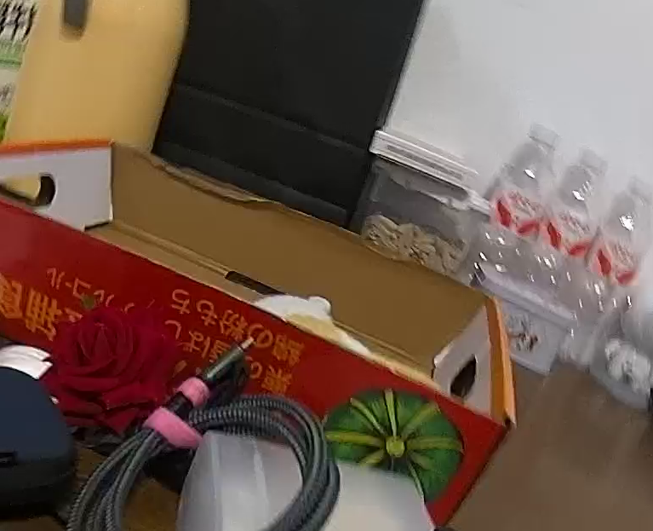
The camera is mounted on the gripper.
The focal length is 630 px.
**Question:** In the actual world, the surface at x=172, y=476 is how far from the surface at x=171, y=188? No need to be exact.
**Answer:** 31 centimeters

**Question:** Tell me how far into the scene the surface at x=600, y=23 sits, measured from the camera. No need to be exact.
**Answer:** 65 centimeters

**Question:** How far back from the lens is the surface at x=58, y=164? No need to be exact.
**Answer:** 43 centimeters

